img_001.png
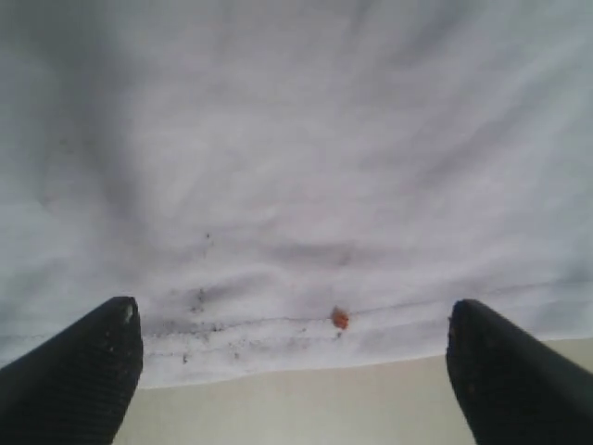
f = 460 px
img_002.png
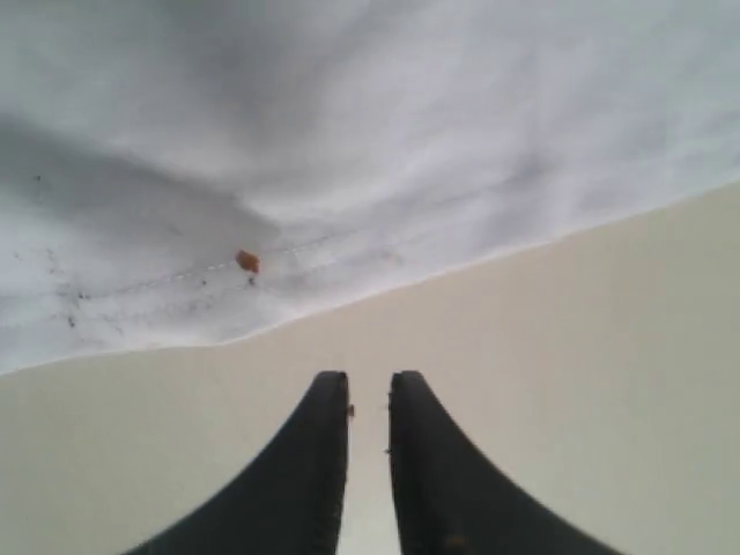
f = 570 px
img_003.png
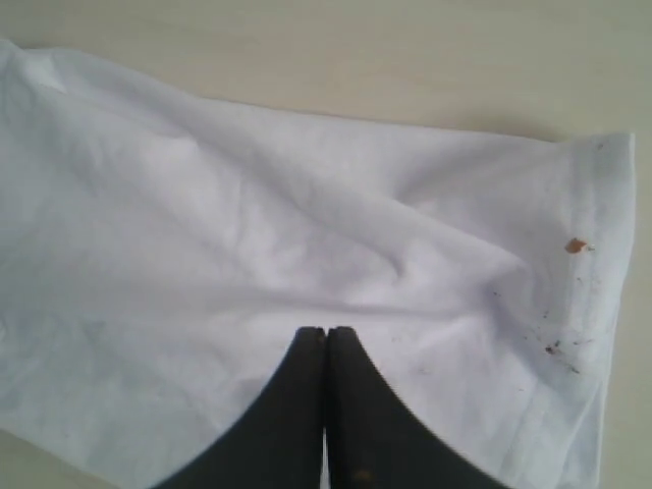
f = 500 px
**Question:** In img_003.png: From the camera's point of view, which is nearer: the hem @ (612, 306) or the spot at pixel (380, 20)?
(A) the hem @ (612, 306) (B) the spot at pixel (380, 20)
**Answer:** A

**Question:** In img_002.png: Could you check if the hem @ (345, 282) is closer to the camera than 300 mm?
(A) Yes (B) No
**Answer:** A

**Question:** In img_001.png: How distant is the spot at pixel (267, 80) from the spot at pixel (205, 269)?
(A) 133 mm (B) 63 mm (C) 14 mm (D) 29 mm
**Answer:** B

